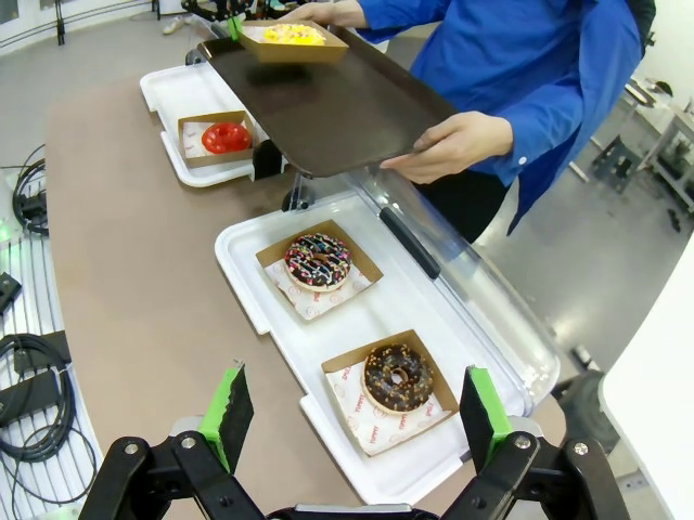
The range from the camera to the spot at (502, 140) is 461mm.
The z-distance from the camera to the spot at (111, 29) is 2662mm.
Looking through the camera, the spot at (393, 138) is about 486mm away.
Of the pair the spot at (509, 350) and the spot at (135, 208), the one farther out is the spot at (135, 208).
In this image, the spot at (246, 172) is behind the spot at (299, 343) by roughly 148mm.
The direct distance between the spot at (509, 350) and the spot at (502, 140) works out to 268mm.
